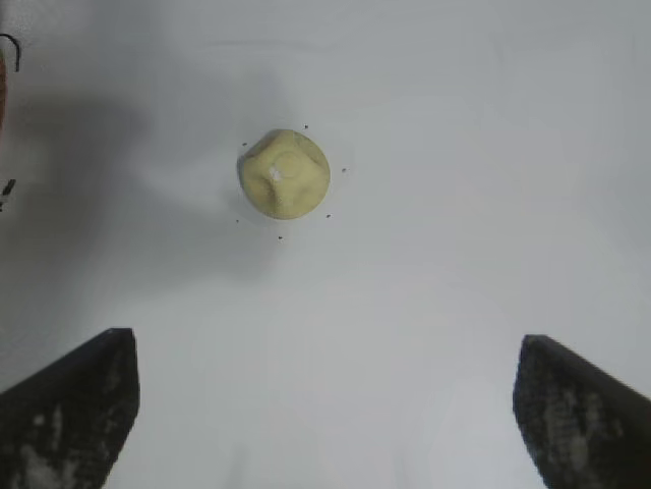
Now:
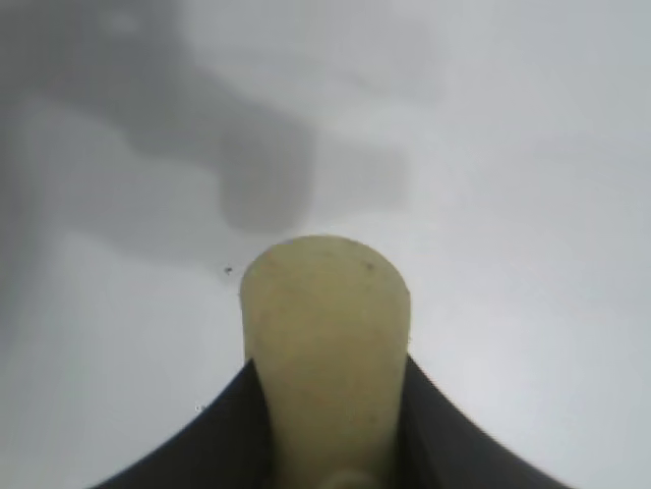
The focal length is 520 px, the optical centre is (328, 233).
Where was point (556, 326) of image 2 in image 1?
[430, 150]
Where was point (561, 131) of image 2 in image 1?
[413, 46]
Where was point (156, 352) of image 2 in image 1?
[204, 193]
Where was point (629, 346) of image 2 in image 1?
[474, 157]
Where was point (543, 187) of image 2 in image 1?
[408, 76]
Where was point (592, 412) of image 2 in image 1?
[461, 197]
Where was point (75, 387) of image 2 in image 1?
[160, 218]
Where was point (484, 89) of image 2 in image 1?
[367, 30]
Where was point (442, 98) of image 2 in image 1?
[346, 37]
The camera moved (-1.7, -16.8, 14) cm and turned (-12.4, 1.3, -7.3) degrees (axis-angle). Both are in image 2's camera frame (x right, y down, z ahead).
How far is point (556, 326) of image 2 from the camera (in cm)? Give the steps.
In image 1: (430, 150)
Lens distortion: small
Corrected for the turn = (430, 150) rotated by (12.4, -1.3, 7.3) degrees = (441, 44)
Disparity in y = 44 − 326 = -282 px
Pixels from centre = 44 − 233 = -189 px
Depth = (focal length × move down − pixels from centre × move ahead) ÷ disparity = (520 × (-16.8) − (-189) × 14) ÷ (-282) = (-8736 − (-2646)) ÷ (-282) = -6090 ÷ (-282) = 21.6 cm
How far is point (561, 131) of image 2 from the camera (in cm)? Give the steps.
In image 1: (413, 46)
Lens distortion: small
Corrected for the turn = (413, 46) rotated by (12.4, -1.3, 7.3) degrees = (443, -79)
Disparity in y = -79 − 131 = -210 px
Pixels from centre = -79 − 233 = -312 px
Depth = (focal length × move down − pixels from centre × move ahead) ÷ disparity = (520 × (-16.8) − (-312) × 14) ÷ (-210) = (-8736 − (-4368)) ÷ (-210) = -4368 ÷ (-210) = 20.8 cm
